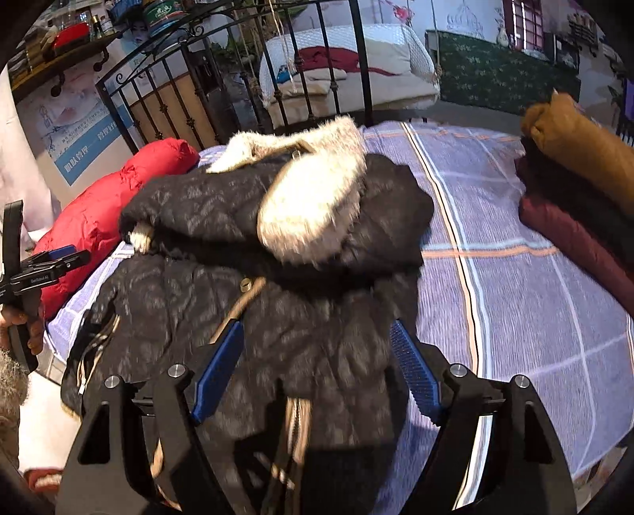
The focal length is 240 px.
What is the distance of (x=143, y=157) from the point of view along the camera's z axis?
442 mm

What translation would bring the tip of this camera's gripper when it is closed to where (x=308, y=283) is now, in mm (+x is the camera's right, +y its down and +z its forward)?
(-7, -10, 107)

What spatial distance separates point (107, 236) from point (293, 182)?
47.4cm

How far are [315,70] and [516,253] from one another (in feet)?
5.12

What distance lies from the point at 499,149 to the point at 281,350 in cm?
54.0

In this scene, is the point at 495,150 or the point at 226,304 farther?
the point at 495,150

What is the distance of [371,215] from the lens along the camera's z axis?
22.5cm

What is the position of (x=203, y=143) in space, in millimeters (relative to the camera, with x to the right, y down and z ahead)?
(-549, -560, 1022)

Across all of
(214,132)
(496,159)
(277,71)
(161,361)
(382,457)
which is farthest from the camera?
(277,71)

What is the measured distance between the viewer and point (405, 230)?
0.23 m

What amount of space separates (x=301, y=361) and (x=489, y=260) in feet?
0.76

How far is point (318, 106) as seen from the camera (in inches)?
47.13

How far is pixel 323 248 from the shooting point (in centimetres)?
19.8

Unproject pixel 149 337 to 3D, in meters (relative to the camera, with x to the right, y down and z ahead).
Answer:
(-0.183, 0.090, 0.214)

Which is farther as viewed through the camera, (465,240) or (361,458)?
(465,240)

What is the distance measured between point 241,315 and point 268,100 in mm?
1447

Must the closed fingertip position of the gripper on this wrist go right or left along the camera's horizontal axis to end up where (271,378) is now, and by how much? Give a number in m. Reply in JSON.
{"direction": "left", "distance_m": 0.037}

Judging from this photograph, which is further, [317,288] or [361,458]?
[317,288]

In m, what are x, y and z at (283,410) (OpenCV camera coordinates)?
(-0.025, 0.122, 0.165)

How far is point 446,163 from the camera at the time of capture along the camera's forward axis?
1.164 ft

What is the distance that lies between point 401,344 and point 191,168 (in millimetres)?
640

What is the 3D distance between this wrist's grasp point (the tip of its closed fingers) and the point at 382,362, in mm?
81

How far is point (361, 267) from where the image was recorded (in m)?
0.21

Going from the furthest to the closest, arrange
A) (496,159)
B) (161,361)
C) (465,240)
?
(496,159) > (465,240) > (161,361)

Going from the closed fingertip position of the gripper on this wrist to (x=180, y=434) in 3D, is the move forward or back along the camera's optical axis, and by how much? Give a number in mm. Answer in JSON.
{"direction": "back", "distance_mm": 84}

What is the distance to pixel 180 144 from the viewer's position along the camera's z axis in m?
0.49

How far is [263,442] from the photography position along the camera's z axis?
0.15 m
